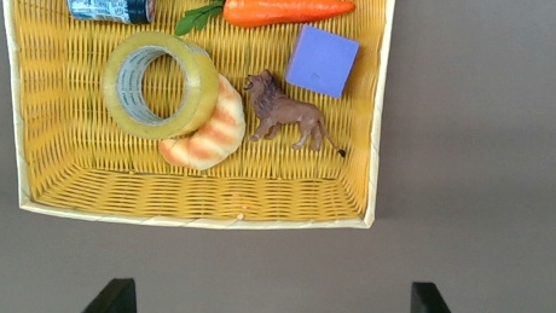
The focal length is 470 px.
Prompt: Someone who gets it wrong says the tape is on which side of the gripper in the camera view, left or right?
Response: Right.

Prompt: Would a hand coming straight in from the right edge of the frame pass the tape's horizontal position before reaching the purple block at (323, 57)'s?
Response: No.

